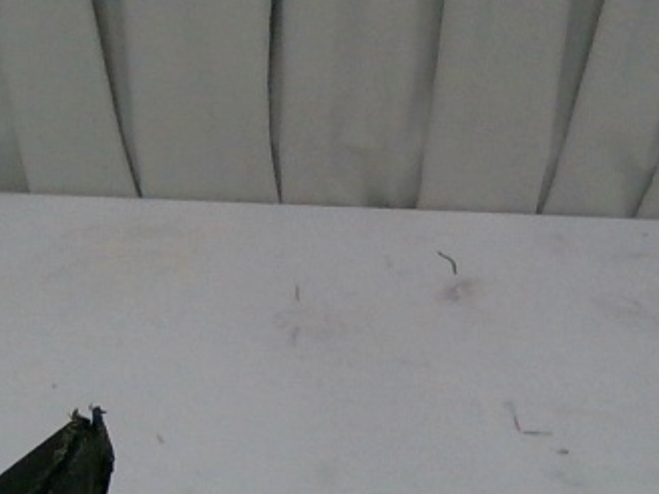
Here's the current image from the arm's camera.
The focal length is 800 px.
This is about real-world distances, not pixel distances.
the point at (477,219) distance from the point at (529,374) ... 20.2 cm
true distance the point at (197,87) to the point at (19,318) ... 22.0 cm
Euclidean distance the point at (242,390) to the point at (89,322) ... 12.9 cm
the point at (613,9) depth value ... 57.3 cm
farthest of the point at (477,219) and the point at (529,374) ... the point at (477,219)
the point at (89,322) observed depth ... 55.2 cm
